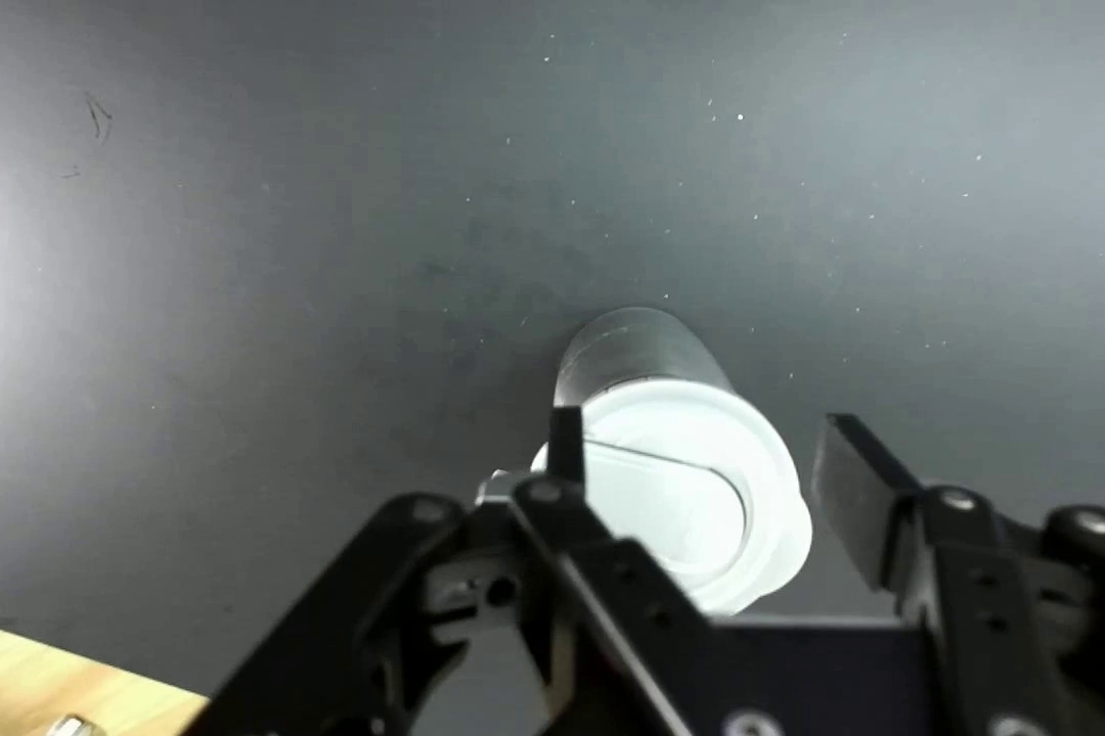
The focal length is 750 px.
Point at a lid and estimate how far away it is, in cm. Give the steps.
Location: (694, 487)
Edges: (595, 395), (799, 568)
Size in pixels = sqrt((799 - 595)**2 + (568 - 395)**2) = 267 px
True size ~ 8.9 cm
Depth = focal length * true size / size in pixels = 750 * 8.9 / 267 = 25.0 cm
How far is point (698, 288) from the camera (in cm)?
47.4
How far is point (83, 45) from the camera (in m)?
0.460
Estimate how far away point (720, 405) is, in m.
0.241
